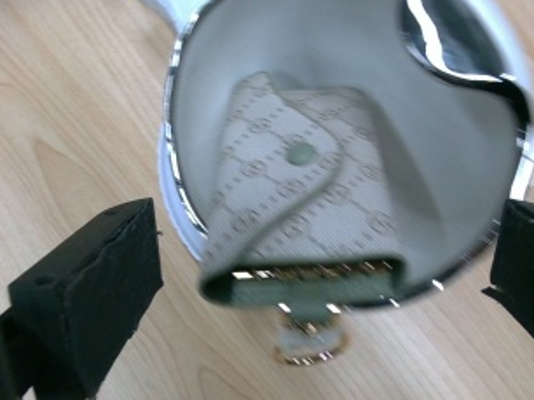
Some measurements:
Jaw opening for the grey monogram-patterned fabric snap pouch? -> approx. 5.9 cm
